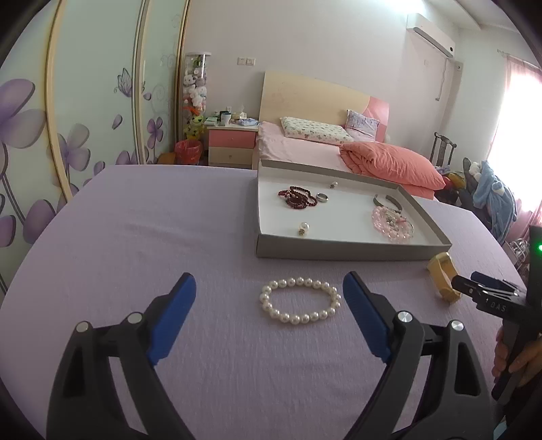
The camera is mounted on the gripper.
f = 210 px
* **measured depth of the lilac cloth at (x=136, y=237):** 22 cm
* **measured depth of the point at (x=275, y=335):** 16 cm
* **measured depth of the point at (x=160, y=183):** 33 cm
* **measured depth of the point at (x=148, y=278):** 18 cm
